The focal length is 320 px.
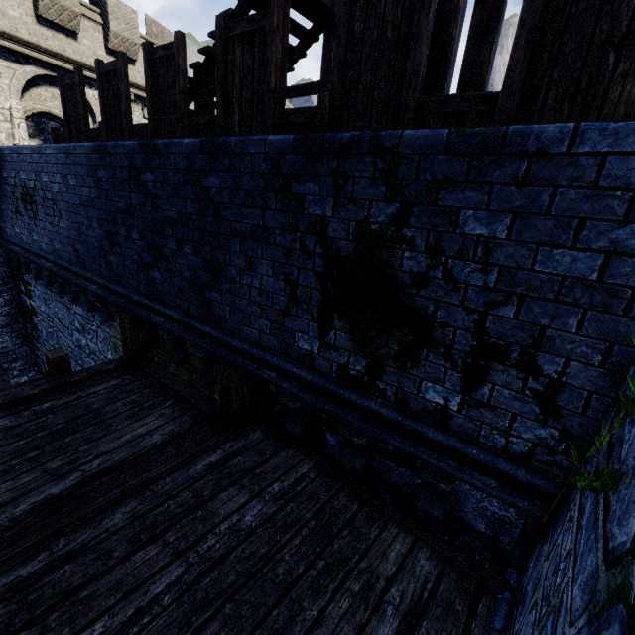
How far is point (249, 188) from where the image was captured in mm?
3631

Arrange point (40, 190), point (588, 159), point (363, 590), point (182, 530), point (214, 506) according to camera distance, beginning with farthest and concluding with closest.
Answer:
point (40, 190) → point (214, 506) → point (182, 530) → point (363, 590) → point (588, 159)

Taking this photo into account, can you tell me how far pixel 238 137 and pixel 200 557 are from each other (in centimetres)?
440

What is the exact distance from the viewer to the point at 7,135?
11875mm

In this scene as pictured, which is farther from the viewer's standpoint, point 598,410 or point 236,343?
point 236,343

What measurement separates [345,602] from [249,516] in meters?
1.26

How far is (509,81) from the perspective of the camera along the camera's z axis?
281cm

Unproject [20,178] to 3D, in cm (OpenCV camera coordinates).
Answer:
(-749, -352, 801)

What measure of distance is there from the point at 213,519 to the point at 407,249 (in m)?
3.45

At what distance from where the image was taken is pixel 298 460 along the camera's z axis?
435 centimetres

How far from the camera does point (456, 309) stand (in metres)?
2.61

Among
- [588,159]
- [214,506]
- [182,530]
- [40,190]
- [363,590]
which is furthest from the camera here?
[40,190]

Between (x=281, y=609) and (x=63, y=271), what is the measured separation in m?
8.88

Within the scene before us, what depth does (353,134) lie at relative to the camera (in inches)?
110

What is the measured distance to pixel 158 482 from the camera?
12.5 ft

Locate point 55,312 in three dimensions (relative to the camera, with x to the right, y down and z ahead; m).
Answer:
(-8.63, -0.18, 10.44)

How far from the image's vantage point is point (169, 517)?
3428mm

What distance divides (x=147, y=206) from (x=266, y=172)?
2.58 m

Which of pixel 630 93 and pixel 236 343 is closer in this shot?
pixel 630 93

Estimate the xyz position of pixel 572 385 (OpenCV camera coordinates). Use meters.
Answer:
(1.83, 0.49, 2.27)

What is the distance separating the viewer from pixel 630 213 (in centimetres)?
191

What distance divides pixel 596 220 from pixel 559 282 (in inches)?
16.6

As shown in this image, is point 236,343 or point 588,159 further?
point 236,343
